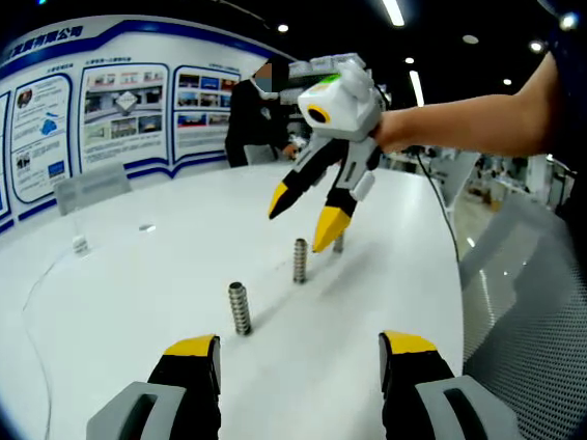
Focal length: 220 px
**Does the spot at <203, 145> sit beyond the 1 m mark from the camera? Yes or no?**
yes

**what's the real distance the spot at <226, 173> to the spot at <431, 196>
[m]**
Close to 0.980 m.

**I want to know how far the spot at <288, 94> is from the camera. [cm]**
About 322.7 cm.

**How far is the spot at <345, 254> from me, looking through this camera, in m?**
Roughly 0.343 m from the viewpoint.

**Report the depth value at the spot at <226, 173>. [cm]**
109.0 cm from the camera.

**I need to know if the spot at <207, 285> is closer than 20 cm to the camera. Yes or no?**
no

